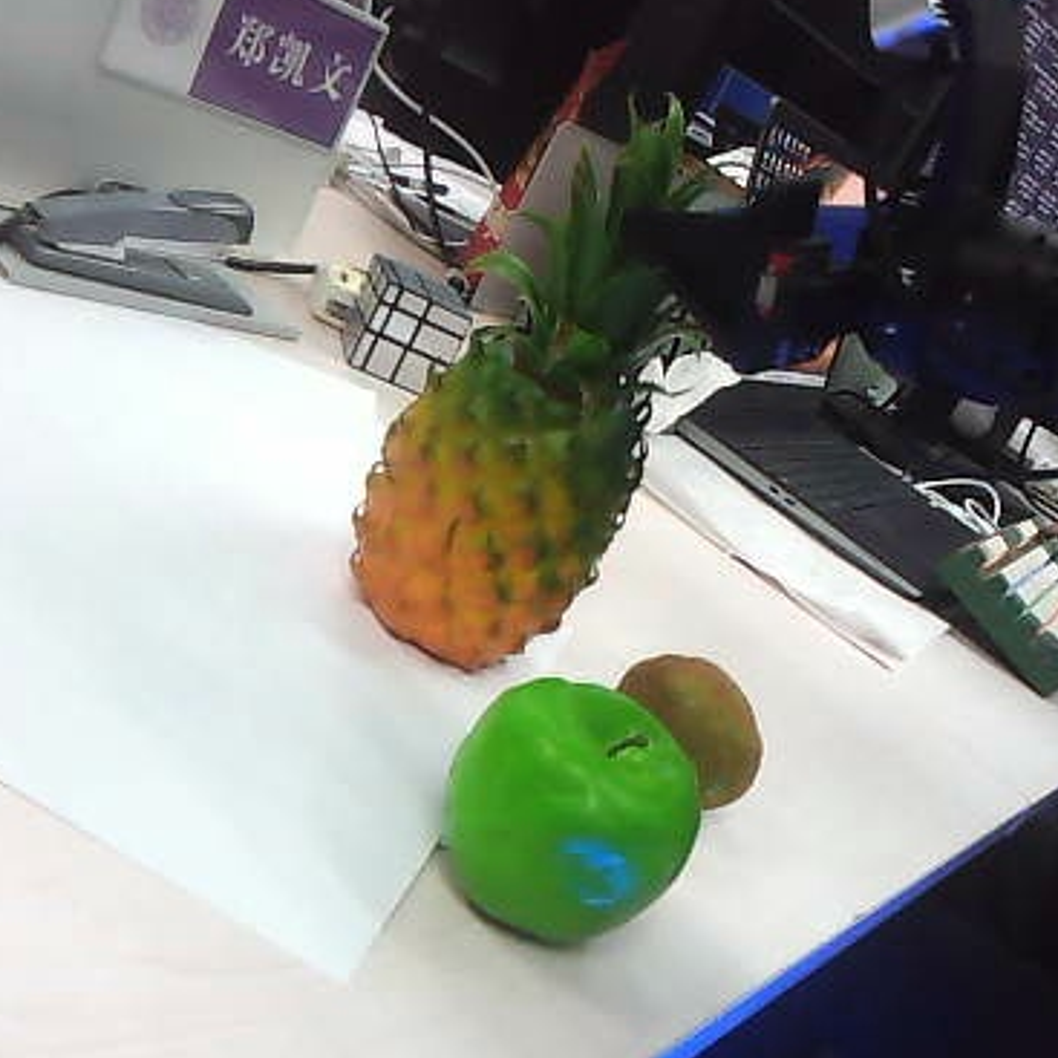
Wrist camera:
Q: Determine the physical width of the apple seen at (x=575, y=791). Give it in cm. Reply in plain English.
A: The span of the apple seen at (x=575, y=791) from edge to edge is 7.5 centimetres.
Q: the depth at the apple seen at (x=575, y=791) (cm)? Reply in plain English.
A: In camera coordinates, the apple seen at (x=575, y=791) has a depth of 38.1 centimetres.
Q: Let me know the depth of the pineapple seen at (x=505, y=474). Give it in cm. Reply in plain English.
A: The pineapple seen at (x=505, y=474) has a depth from the camera of 49.7 centimetres.
